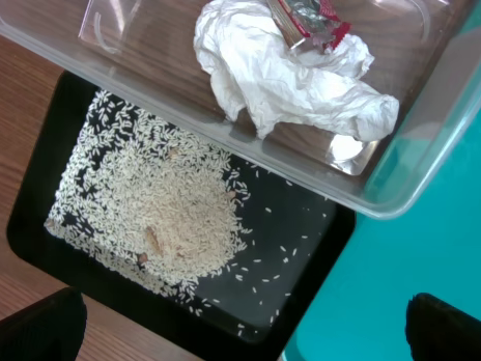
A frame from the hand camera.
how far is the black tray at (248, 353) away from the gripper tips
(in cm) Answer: ~25.8 centimetres.
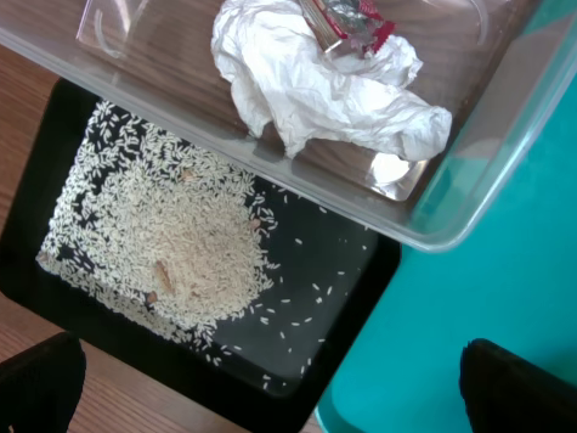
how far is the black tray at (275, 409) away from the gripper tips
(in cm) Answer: ~25.8 centimetres.
